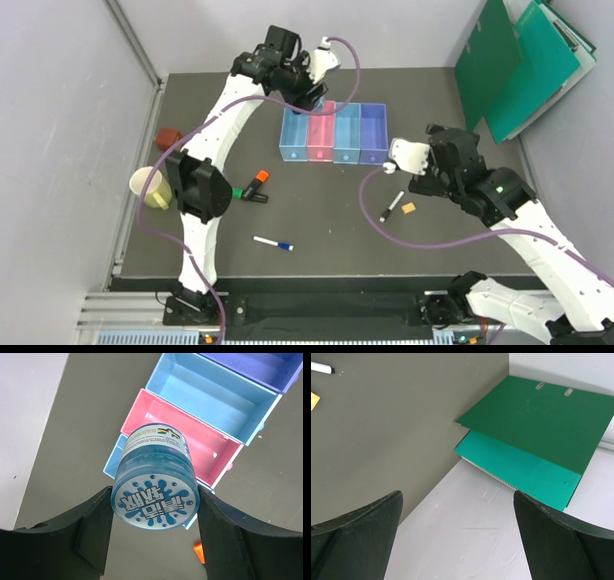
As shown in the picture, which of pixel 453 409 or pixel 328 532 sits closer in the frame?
pixel 328 532

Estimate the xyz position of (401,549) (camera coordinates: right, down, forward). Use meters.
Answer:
(-0.166, 0.222, 0.501)

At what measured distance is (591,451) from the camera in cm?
35.9

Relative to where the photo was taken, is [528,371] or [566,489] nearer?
[566,489]

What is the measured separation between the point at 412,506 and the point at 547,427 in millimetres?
390

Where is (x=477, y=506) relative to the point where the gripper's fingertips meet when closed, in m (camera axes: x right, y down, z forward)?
(0.048, 0.090, 0.385)

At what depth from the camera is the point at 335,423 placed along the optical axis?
28.2 cm

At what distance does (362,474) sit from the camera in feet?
1.143

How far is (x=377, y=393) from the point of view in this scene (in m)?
0.313

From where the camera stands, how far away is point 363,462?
0.341 meters

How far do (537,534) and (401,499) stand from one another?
3.93 inches

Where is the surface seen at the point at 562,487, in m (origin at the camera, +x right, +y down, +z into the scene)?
(0.241, 0.046, 0.445)

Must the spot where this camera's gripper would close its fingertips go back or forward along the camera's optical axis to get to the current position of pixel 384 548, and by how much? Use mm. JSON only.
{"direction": "back", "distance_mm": 37}

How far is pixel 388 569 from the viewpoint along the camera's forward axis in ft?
1.558

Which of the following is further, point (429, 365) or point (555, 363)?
point (555, 363)

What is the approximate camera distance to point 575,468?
34.2cm

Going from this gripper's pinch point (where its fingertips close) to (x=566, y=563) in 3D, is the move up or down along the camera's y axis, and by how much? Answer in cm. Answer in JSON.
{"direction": "down", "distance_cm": 1.9}

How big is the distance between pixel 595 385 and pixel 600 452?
0.199 meters

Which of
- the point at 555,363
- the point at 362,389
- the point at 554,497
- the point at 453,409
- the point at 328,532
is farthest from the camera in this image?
the point at 555,363

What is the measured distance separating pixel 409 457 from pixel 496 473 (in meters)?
0.223

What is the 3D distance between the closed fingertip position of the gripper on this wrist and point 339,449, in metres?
0.254

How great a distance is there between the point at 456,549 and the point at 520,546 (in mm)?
157

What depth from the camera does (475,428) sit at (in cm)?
45.9

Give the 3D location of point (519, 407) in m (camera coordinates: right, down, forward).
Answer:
(0.149, -0.160, 0.484)

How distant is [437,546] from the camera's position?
0.488m

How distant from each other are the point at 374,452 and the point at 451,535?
291mm

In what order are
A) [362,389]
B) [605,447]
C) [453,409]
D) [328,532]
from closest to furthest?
[328,532] < [362,389] < [453,409] < [605,447]
